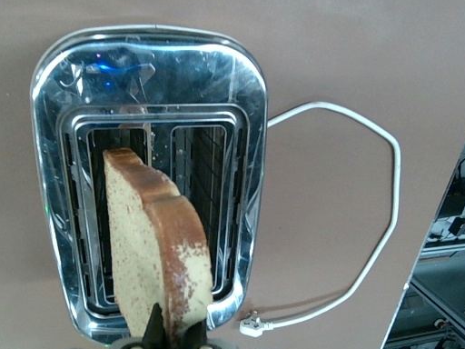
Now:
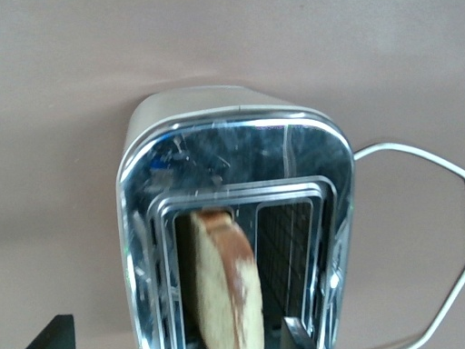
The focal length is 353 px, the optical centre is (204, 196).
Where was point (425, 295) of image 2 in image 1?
[351, 252]
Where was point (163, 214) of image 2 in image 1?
[77, 128]
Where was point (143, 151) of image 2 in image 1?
[55, 61]
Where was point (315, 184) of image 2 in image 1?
[229, 112]
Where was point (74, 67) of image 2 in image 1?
out of view
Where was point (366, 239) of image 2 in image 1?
[299, 195]
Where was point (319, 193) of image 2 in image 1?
[233, 120]
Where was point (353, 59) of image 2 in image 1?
[292, 14]
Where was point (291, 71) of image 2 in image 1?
[231, 20]
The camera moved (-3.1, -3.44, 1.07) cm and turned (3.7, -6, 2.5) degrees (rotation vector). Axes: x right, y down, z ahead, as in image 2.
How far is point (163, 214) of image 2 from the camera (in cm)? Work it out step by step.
Same point in image 1: (77, 128)
Lens distortion: small
With the camera's turn undone = (77, 128) rotated by (-3.7, 6, -2.5) degrees = (116, 158)
Shift in y = 158 - 214 = -56 px
Pixels from centre = 158 - 196 = -38 px
Depth = (focal length * move down - pixels from centre * move ahead) / shift = (353 * (-3.44) - (-38) * 1.07) / (-56) = (-1214.32 - (-40.66)) / (-56) = -1173.66 / (-56) = 21.0 cm
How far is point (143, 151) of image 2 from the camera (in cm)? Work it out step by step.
Same point in image 1: (55, 61)
Lens distortion: small
With the camera's turn undone = (55, 61) rotated by (-3.7, 6, -2.5) degrees = (95, 96)
Shift in y = 96 - 151 = -55 px
Pixels from centre = 96 - 196 = -100 px
Depth = (focal length * move down - pixels from centre * move ahead) / shift = (353 * (-3.44) - (-100) * 1.07) / (-55) = (-1214.32 - (-107)) / (-55) = -1107.32 / (-55) = 20.1 cm
